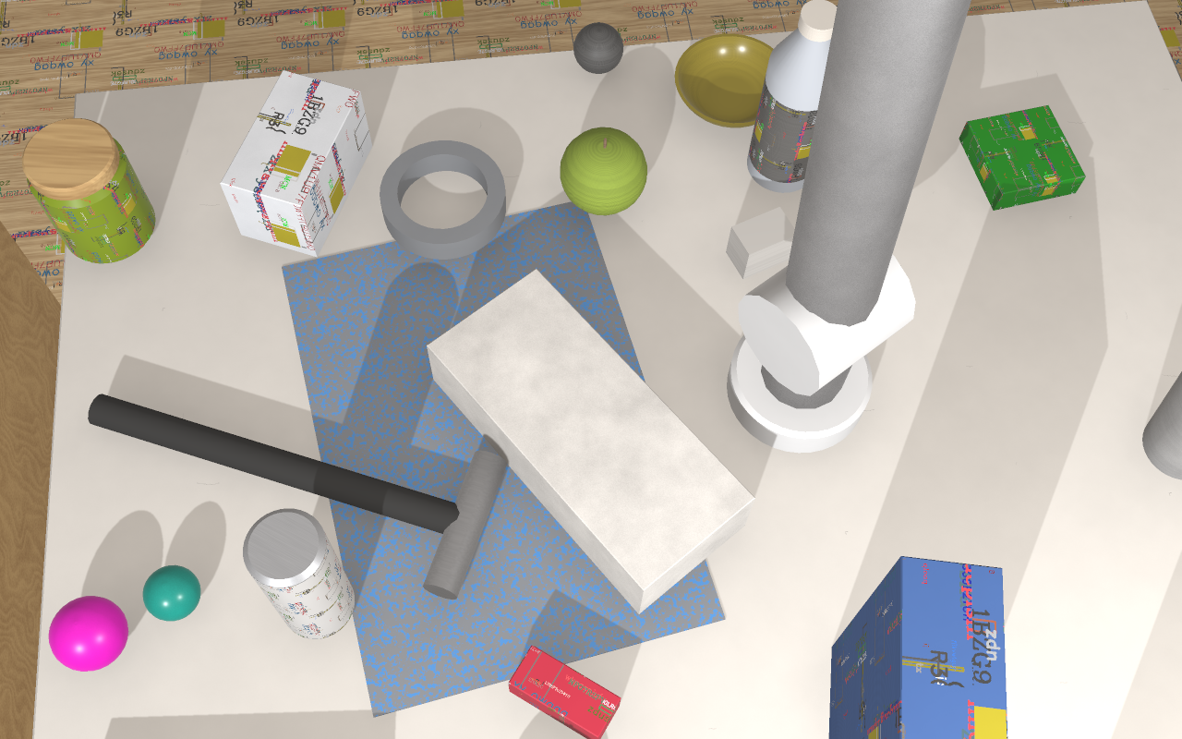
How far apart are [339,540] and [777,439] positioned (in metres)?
0.342

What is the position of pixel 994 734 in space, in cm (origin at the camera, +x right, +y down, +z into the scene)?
(21.9, 19.9, 68.3)

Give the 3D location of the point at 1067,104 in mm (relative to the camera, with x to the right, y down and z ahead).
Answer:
(436, -242, 1146)

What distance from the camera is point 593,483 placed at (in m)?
0.902

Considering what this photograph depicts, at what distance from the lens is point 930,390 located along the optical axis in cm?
101.1

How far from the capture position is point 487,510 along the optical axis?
0.936 m

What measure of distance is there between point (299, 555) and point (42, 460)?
2.231ft

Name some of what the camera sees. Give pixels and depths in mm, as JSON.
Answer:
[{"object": "bowl", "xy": [723, 78], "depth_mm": 1145}, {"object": "box", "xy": [564, 694], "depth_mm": 866}]

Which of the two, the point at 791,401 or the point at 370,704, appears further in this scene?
the point at 791,401

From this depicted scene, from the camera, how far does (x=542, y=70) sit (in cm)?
115.0

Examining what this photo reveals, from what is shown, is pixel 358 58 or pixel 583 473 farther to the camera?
pixel 358 58

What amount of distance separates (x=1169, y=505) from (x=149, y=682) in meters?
0.775

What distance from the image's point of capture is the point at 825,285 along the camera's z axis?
0.812 m

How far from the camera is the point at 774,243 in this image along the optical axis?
1025 mm

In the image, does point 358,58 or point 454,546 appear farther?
point 358,58

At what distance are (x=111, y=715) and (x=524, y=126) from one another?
58.9cm

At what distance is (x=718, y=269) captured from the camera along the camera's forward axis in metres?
1.058

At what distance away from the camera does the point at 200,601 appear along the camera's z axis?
36.22 inches
